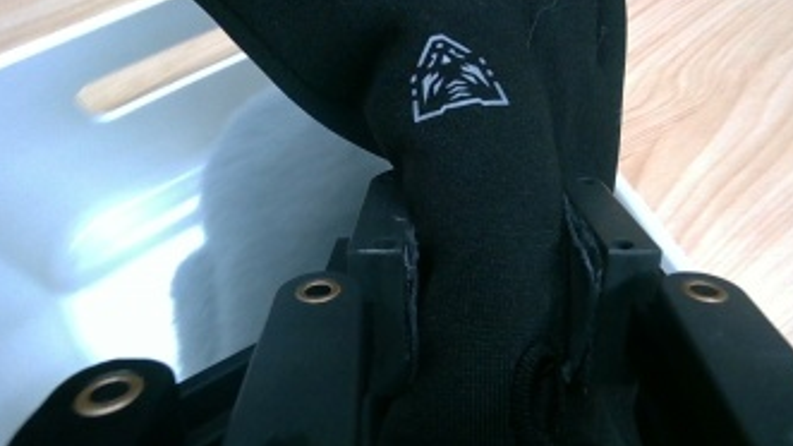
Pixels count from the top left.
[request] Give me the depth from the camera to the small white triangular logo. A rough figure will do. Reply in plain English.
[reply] The z-distance from the camera to the small white triangular logo is 10 cm.
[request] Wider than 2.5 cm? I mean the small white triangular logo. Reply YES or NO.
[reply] NO
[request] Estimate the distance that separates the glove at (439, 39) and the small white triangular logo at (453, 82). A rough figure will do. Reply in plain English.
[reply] The distance of the glove at (439, 39) from the small white triangular logo at (453, 82) is about 1 cm.
